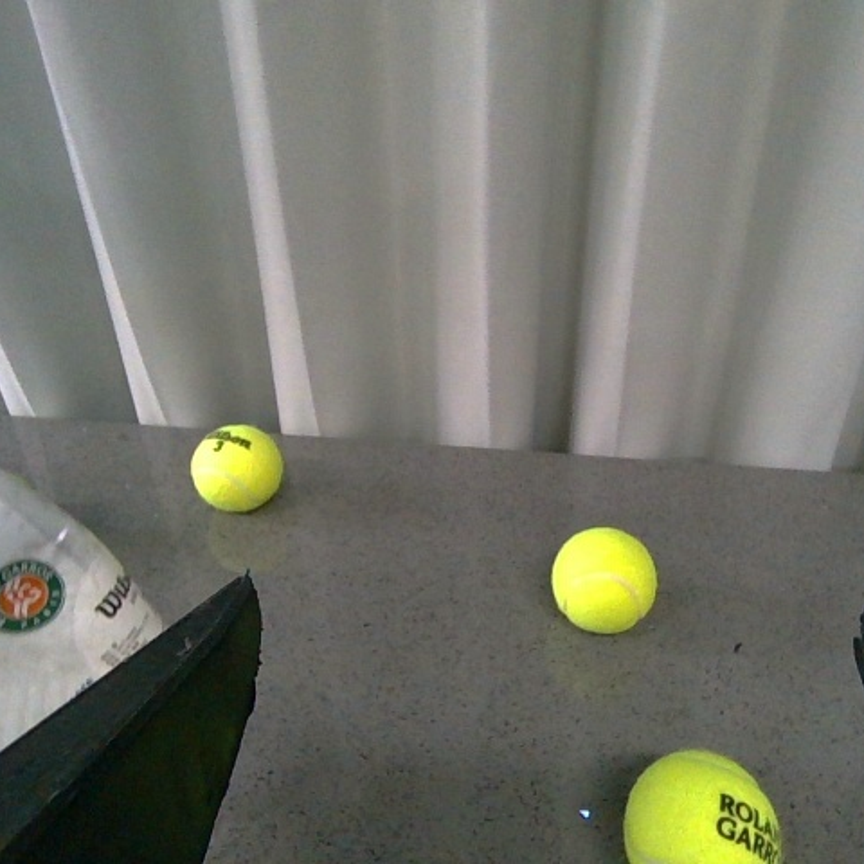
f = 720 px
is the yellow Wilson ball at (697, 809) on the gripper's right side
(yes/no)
yes

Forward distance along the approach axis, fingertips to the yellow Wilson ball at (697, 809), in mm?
105

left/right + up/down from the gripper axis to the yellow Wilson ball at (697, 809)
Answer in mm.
right 79 / down 213

